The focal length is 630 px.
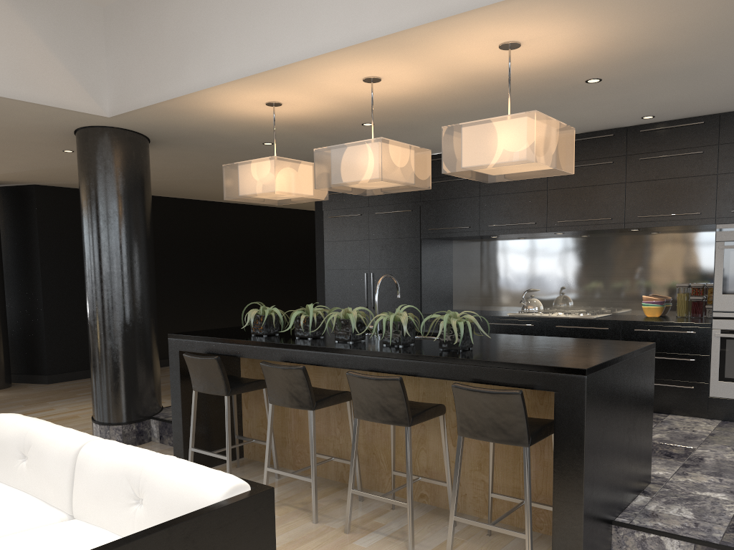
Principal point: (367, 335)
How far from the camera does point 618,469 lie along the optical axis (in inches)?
128

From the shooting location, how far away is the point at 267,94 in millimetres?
4366

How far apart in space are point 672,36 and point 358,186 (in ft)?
6.50

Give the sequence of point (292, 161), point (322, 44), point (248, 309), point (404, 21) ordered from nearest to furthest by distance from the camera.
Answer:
1. point (404, 21)
2. point (322, 44)
3. point (292, 161)
4. point (248, 309)

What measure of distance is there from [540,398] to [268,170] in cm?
235

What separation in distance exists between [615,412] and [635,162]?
3.19 meters

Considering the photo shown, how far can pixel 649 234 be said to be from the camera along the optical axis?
241 inches

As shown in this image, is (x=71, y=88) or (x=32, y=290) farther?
(x=32, y=290)

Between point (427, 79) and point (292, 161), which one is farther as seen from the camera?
point (292, 161)

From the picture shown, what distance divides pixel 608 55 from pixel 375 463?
9.58ft

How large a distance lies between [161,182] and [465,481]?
652cm

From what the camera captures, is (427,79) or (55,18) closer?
(427,79)

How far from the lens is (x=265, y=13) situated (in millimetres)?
3819

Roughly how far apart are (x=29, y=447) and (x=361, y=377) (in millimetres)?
1655

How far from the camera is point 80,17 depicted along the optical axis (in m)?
4.73

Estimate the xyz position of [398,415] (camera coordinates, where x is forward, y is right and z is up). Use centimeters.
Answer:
(339, 17, -43)

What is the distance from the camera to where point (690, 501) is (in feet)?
11.4

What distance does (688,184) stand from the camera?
17.3 feet

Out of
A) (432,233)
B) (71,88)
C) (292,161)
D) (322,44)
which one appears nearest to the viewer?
(322,44)

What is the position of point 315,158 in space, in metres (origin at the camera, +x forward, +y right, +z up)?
(4.05, -0.33, 1.13)

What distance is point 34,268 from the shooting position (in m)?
8.67

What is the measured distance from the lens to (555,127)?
3.34 meters

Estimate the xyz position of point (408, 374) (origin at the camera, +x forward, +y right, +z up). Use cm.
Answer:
(339, 22, -21)
